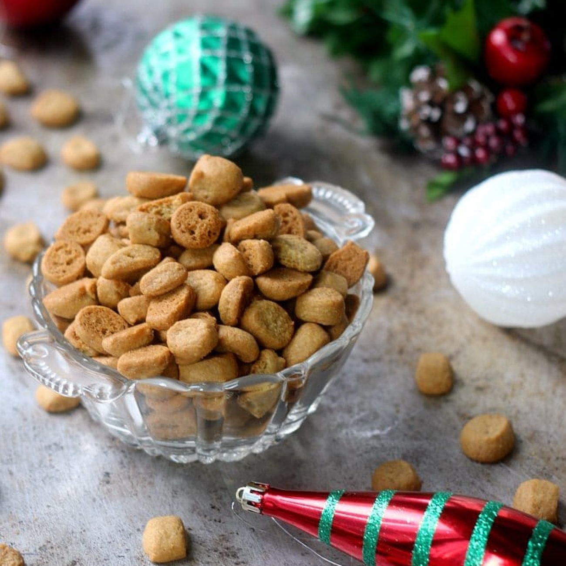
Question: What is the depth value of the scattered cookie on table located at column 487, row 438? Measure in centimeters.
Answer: approx. 48.8 cm

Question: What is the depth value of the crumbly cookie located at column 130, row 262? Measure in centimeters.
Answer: approx. 45.6 cm

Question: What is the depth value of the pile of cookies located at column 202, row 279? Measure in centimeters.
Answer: approx. 45.6 cm

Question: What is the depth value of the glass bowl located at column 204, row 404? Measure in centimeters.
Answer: approx. 44.6 cm

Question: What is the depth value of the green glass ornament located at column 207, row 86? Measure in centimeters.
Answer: approx. 57.6 cm

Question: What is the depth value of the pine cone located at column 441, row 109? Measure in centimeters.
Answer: approx. 59.8 cm

